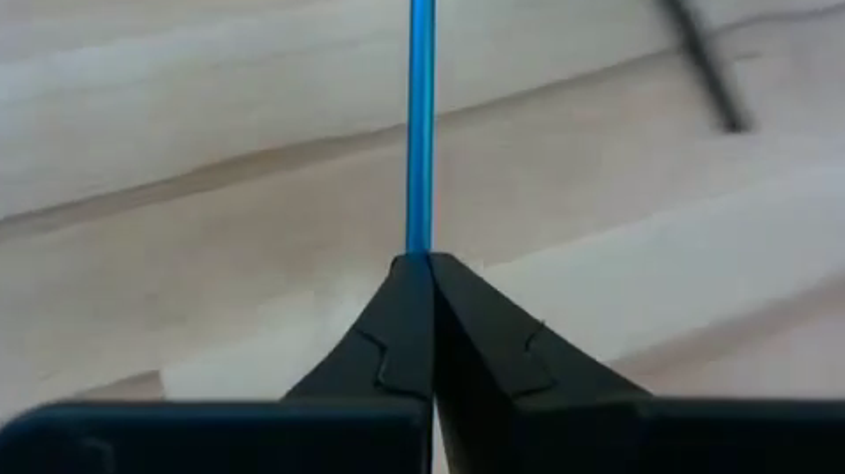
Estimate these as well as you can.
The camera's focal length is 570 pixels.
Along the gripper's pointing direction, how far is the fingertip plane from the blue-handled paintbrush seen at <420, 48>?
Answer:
~0.3 in.
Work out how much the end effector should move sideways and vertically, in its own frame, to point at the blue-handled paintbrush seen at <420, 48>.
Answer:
Left: 0.1 in, then up: 1.7 in.
